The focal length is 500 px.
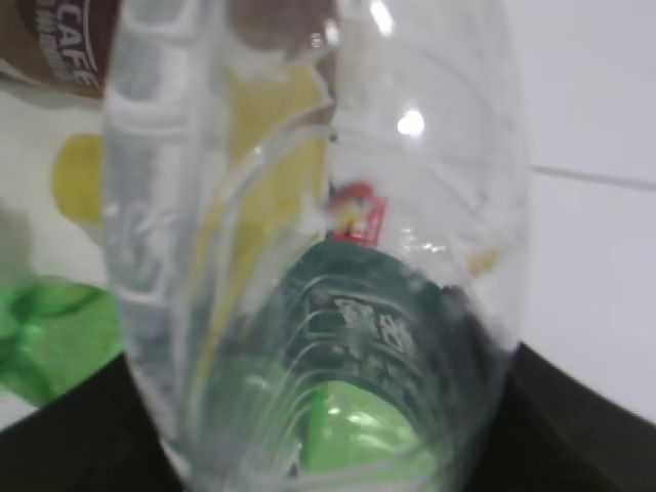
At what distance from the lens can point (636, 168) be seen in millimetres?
379

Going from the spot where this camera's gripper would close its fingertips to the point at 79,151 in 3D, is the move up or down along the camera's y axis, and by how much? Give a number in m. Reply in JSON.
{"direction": "up", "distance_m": 0.063}

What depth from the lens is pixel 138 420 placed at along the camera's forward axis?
0.256ft

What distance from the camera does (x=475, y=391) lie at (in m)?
0.095

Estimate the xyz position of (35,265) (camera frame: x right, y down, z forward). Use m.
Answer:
(-0.141, 0.018, 0.242)

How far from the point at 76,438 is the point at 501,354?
0.068 m

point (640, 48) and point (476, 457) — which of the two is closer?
point (476, 457)

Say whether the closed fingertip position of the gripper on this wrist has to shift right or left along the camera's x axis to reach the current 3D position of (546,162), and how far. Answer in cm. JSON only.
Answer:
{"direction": "right", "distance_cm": 17.0}

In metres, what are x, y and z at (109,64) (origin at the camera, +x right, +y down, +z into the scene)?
(-0.079, -0.058, 0.182)

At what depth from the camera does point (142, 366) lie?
8.7 cm

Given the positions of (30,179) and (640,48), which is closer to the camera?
(30,179)

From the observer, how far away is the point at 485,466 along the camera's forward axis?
9.1 centimetres

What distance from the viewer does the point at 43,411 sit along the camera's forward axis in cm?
7.4

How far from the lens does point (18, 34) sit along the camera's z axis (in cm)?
18.2

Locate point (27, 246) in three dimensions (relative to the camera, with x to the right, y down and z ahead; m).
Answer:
(-0.141, 0.009, 0.237)

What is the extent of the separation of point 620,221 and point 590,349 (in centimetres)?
10.2

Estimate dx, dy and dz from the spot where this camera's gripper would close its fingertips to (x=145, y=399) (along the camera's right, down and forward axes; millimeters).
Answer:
(-28, 2, -40)

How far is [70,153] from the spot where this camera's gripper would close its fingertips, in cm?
18.8

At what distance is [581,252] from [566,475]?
1.219ft

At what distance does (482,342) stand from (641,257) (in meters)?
0.355

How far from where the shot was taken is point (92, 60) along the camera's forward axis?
7.13 inches

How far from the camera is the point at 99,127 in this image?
26.6cm

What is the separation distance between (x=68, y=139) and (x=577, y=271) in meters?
0.360

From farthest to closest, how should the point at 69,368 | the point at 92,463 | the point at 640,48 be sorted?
the point at 640,48
the point at 69,368
the point at 92,463

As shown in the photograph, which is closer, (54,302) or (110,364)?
(110,364)

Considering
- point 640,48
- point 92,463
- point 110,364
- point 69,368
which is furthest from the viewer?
point 640,48
